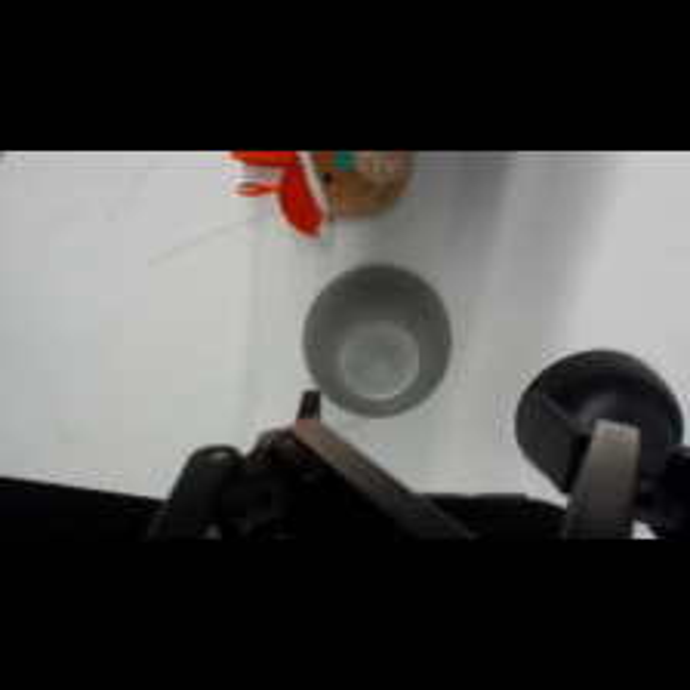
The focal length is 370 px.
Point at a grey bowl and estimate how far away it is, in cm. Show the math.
Position in the image: (377, 340)
Endpoints: (326, 289), (431, 394)
Size in pixels = √((431 − 326)² + (394 − 289)²) = 148 px
Real size ≈ 16.4 cm
Depth = focal length × real size / size in pixels = 370 × 16.4 / 148 = 41.0 cm
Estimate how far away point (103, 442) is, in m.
0.499
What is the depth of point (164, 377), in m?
0.470
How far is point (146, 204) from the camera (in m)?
0.415
